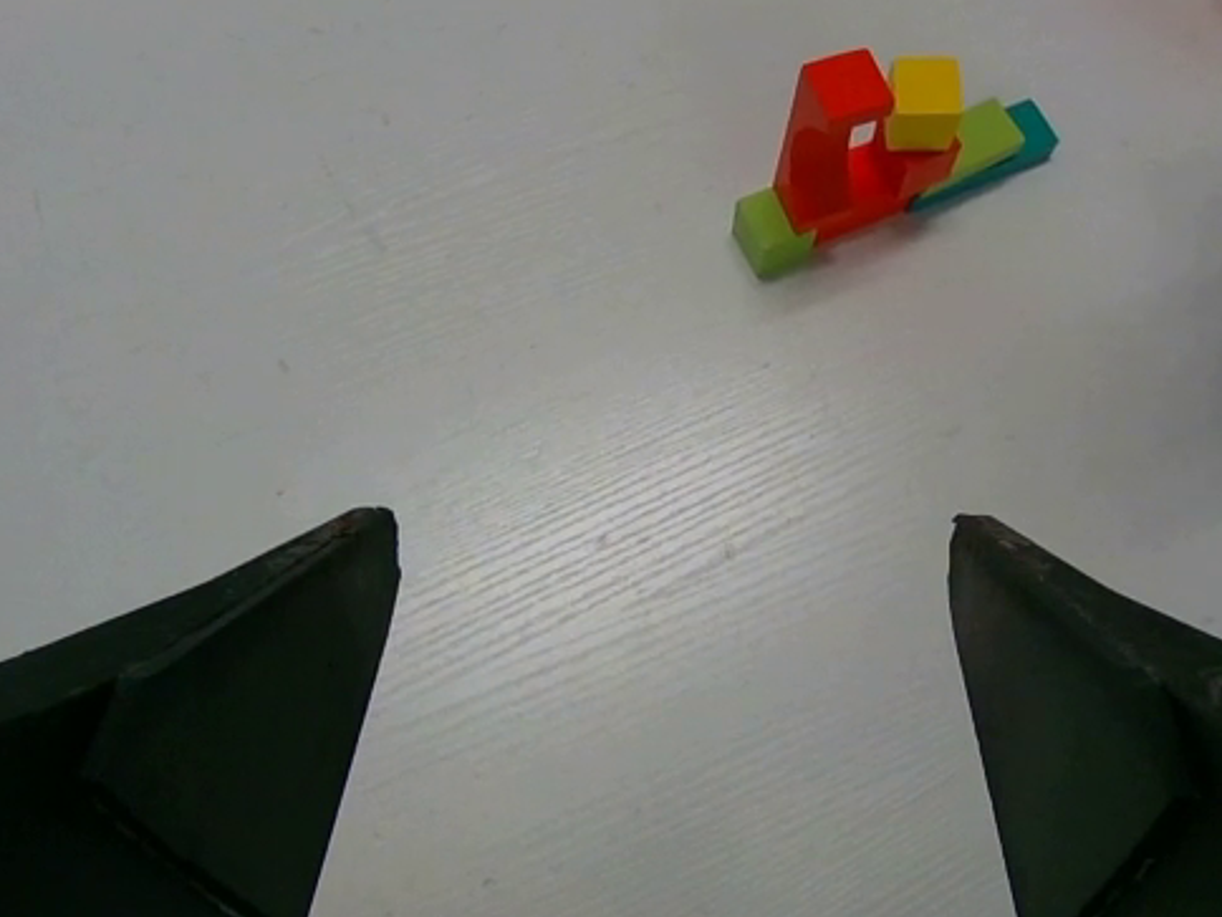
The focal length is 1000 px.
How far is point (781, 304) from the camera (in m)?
0.414
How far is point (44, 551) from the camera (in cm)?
36.2
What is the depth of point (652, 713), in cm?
35.7
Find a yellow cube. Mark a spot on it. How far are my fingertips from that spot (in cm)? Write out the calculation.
Where the fingertips would meet: pixel (667, 535), depth ≈ 14.9 cm
Yellow cube: pixel (927, 84), depth ≈ 36.6 cm
Forward = object depth − fingertip depth = 36.6 − 14.9 = 21.7 cm
Right of the fingertips ≈ 8.9 cm
Down from the fingertips ≈ -14.2 cm
Total distance = √(forward² + right² + down²) = √(21.7² + 8.9² + (-14.2)²) = 27.4 cm
